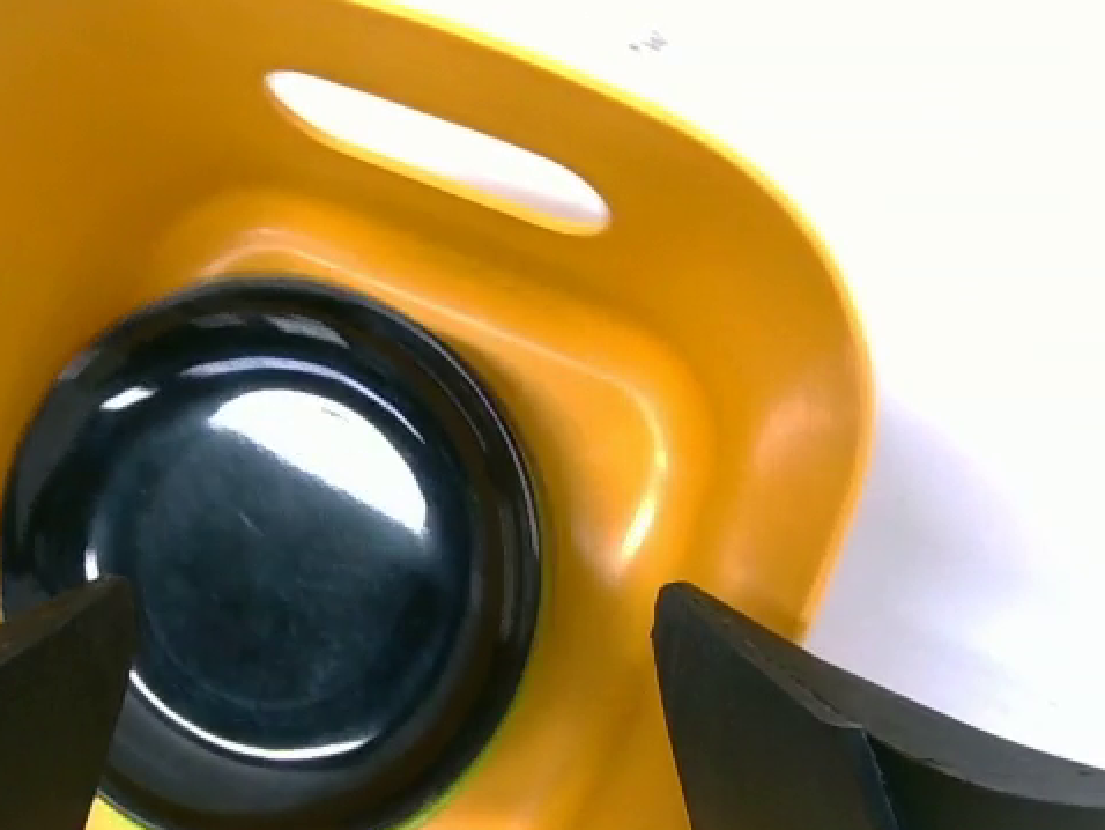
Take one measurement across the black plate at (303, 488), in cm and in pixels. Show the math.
True size ≈ 14.7 cm
Edges: (143, 313), (416, 809)
Size in pixels = √((416 − 143)² + (809 − 313)²) = 566 px
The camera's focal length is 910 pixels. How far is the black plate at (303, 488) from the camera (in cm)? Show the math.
Depth = focal length × true size ÷ size in pixels = 910 × 14.7 ÷ 566 = 23.6 cm
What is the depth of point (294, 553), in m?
0.242
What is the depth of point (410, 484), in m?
0.236
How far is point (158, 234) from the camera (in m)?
0.268
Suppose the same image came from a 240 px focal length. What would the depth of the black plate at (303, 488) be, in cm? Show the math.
Depth = focal length × true size ÷ size in pixels = 240 × 14.7 ÷ 566 = 6.2 cm
